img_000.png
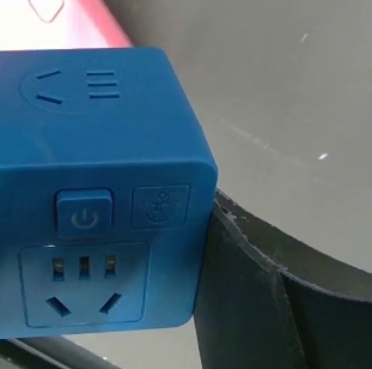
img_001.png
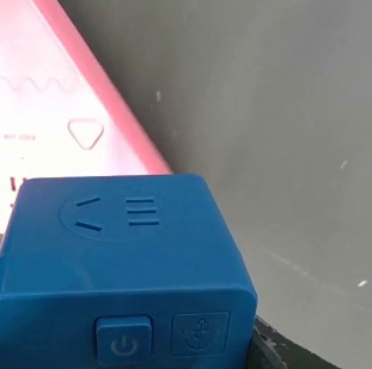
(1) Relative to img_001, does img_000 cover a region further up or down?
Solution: Down
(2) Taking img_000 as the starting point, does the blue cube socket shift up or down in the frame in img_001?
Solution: Down
